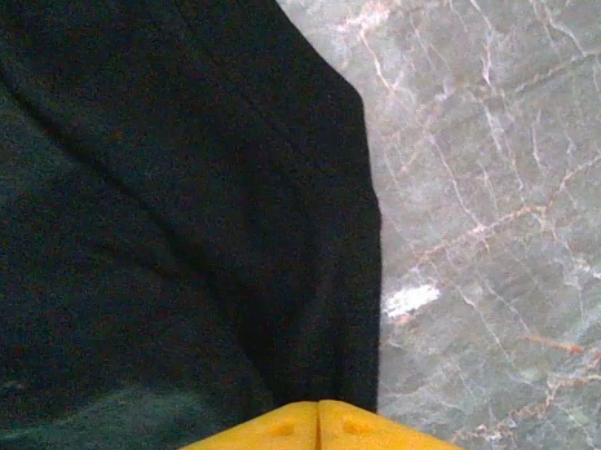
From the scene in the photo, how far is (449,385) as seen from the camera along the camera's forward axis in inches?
6.26

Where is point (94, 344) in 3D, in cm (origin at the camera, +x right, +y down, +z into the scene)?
(-5.6, 3.2, 13.8)

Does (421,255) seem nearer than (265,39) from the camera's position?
No

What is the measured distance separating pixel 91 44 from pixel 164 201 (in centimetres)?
4.1

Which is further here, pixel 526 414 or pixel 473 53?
pixel 526 414

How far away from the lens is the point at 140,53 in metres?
0.125

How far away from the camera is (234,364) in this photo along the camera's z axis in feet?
0.452

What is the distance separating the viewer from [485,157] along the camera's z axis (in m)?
0.142

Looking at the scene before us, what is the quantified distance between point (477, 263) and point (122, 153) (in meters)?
0.104

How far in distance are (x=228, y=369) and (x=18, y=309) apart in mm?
58

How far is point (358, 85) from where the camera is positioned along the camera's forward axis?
0.444ft

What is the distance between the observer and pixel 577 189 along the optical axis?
0.479ft

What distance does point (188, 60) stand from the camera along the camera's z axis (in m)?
0.126

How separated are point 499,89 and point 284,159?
0.205 ft

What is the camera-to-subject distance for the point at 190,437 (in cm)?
14.2

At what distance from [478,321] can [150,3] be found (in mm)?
127

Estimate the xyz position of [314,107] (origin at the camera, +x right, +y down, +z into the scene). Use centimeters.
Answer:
(0.4, -3.0, 13.2)

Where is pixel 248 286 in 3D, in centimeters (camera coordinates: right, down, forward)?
(-1.4, 1.7, 13.7)

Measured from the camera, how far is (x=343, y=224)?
0.445 feet

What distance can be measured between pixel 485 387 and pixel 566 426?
0.114 feet

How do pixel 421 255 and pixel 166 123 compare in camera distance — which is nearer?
pixel 166 123
